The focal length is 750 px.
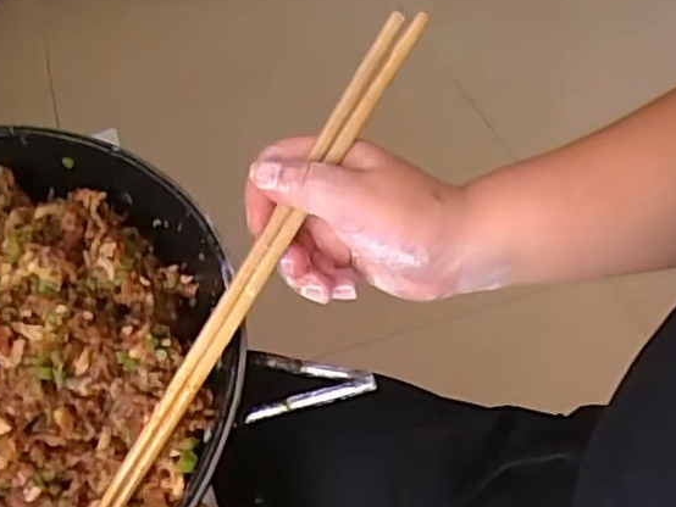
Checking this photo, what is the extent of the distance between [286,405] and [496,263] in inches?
4.60

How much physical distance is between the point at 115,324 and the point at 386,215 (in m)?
0.162

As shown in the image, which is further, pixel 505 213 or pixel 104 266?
pixel 104 266

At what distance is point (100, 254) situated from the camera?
0.390 metres

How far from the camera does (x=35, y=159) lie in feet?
1.465

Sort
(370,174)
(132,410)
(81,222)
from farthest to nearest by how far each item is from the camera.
(81,222) > (132,410) > (370,174)

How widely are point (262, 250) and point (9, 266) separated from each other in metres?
0.138

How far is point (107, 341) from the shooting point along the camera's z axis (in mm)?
369

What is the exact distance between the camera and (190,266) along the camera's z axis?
0.412 m

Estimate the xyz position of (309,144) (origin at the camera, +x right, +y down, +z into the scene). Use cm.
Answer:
(-1.3, -5.1, 34.7)

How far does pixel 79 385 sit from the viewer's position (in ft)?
1.182

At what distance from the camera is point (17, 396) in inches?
13.85

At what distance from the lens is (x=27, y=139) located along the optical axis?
0.441 m

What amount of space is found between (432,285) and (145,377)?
14.8cm

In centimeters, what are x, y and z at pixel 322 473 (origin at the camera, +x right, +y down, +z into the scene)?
(-0.9, 13.6, 46.5)

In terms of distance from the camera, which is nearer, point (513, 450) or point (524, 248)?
point (524, 248)

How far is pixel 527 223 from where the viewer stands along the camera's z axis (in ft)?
1.138

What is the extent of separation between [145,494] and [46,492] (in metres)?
0.045

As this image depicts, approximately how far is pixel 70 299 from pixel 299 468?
0.179 metres

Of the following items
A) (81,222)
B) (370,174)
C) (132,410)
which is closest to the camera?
(370,174)

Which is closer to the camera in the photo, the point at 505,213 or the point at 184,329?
the point at 505,213

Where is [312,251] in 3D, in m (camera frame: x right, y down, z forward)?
(-0.012, -0.001, 0.375)

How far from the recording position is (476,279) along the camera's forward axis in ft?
1.164
